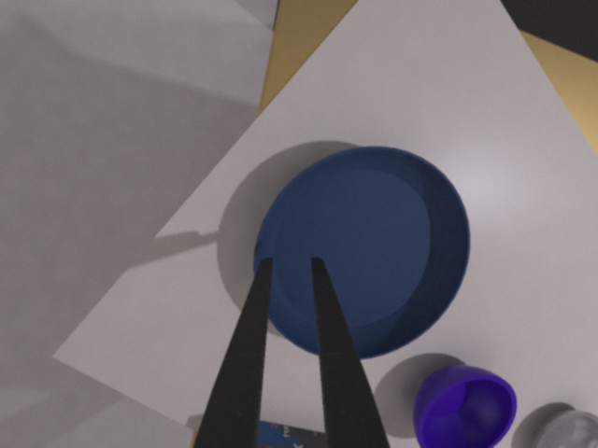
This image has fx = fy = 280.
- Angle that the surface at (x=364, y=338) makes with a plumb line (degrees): 41
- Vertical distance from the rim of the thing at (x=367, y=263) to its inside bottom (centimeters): 1.7
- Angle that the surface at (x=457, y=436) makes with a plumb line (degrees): 31
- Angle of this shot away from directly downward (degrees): 17
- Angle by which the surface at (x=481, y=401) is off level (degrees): 51
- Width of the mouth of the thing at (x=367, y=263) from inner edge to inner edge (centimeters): 12.9
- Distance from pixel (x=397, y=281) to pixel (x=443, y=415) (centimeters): 13.5
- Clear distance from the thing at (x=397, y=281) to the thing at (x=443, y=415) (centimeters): 4.3
